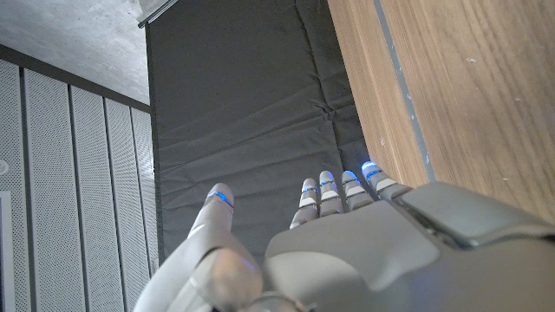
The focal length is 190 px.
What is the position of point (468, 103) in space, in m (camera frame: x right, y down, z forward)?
(0.146, -0.044, 0.148)

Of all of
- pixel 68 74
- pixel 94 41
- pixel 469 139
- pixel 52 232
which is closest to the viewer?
pixel 469 139

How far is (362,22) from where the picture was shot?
1.057ft

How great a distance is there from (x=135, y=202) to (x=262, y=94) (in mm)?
1369

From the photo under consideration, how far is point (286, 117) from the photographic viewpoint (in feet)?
2.190

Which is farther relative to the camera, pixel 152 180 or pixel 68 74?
pixel 152 180

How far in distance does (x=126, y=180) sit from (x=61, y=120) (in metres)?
0.483

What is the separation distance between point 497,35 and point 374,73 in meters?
0.217

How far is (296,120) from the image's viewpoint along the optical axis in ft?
2.144

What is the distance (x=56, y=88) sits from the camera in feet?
3.916

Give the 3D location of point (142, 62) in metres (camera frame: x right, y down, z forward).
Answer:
(-0.927, -0.646, 1.312)

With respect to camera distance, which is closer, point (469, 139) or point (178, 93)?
point (469, 139)

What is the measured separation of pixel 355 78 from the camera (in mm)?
435

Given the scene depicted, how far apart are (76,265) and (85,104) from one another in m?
0.947

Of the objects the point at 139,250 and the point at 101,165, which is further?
the point at 139,250

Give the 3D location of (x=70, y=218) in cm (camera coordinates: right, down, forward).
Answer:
(-119.7, 28.2, 110.8)

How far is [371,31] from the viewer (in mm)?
295

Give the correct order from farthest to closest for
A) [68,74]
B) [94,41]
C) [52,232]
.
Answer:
[68,74] → [94,41] → [52,232]

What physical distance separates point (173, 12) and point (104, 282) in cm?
147.4

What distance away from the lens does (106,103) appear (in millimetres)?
1430

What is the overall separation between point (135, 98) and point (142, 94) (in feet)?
0.274

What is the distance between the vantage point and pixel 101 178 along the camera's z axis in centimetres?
129.8

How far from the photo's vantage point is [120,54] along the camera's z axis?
47.76 inches
